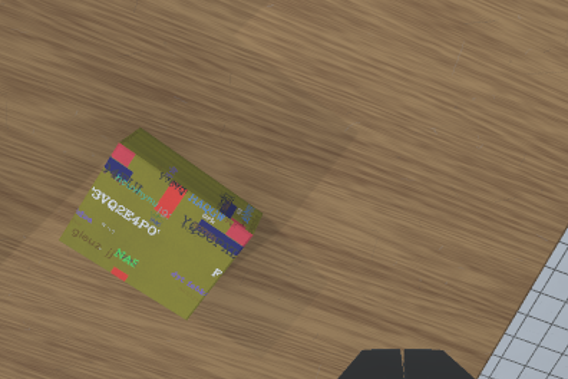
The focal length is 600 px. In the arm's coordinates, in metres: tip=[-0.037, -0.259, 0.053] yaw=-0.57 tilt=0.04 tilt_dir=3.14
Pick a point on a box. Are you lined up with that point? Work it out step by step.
Box: at (161, 224)
Where the gripper would land: (390, 163)
Offset right in the image ≈ -0.095 m
Offset up in the image ≈ -0.019 m
Image right, in the arm's axes = (cos(yaw), sin(yaw)) = (cos(-0.57), sin(-0.57)) = (0.842, -0.540)
Image up, in the arm's axes = (-sin(yaw), cos(yaw)) = (0.540, 0.842)
Move = offset right × image right + offset up × image up = -0.095 × (0.842, -0.540) + (-0.019) × (0.540, 0.842) = (-0.090, 0.035) m
Goal = tip + move = (-0.037, -0.259) + (-0.090, 0.035) = (-0.127, -0.224) m
Length of the move = √((-0.090)² + 0.035²) = 0.097 m
Lined up (within 0.02 m)? 0.097 ≥ 0.02, so no
